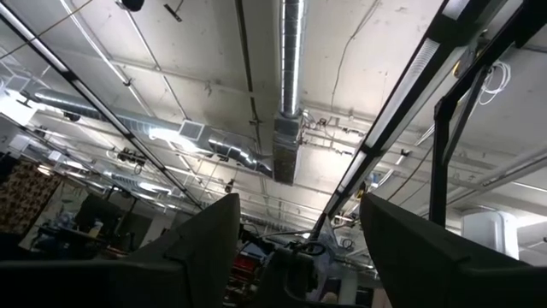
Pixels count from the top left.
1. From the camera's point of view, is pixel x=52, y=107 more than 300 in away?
no
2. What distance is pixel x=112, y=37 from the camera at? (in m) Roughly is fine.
2.76
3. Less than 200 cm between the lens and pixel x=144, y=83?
no
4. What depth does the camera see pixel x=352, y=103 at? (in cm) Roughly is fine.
271
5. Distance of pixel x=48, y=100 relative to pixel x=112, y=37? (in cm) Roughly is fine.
193
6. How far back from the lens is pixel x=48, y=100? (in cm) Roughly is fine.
385
